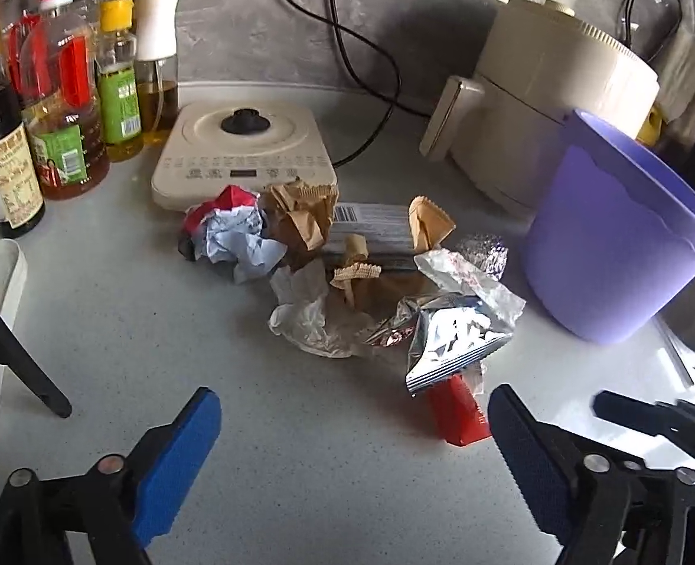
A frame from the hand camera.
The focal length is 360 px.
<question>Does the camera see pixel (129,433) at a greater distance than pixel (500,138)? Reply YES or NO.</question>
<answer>NO</answer>
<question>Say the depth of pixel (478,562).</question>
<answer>roughly 15.1 centimeters</answer>
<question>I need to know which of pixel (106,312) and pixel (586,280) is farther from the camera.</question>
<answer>pixel (586,280)</answer>
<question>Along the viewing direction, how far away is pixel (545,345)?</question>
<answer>roughly 27.6 centimeters</answer>
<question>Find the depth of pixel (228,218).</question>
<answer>roughly 22.5 centimeters</answer>
